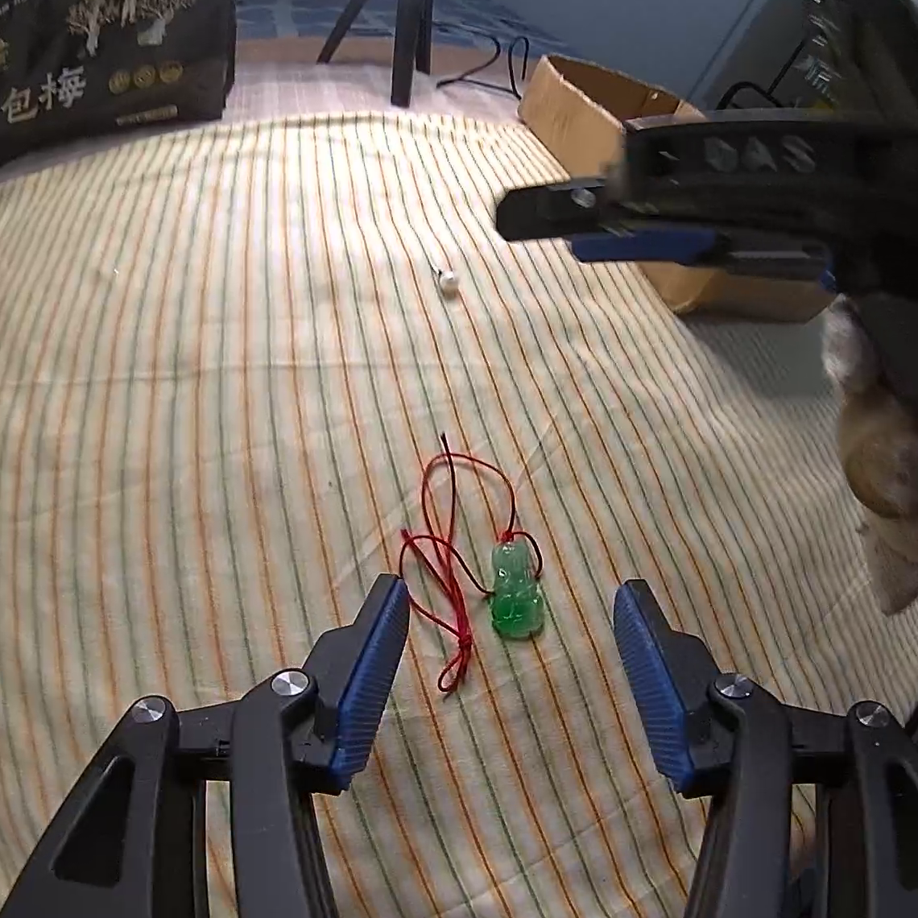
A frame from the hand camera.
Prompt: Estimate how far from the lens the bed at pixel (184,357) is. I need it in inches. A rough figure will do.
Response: That's 6 inches.

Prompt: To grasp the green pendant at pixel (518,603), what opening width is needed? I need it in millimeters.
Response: Maybe 16 millimeters.

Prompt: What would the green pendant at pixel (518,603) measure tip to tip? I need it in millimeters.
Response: Maybe 33 millimeters.

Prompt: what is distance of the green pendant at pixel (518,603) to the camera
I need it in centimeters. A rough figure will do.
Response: The green pendant at pixel (518,603) sits about 15 centimeters away.

